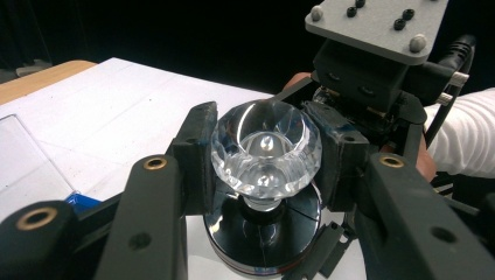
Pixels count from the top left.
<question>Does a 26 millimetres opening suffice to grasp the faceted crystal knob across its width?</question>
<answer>No</answer>
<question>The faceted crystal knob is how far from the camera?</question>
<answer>~96 millimetres</answer>
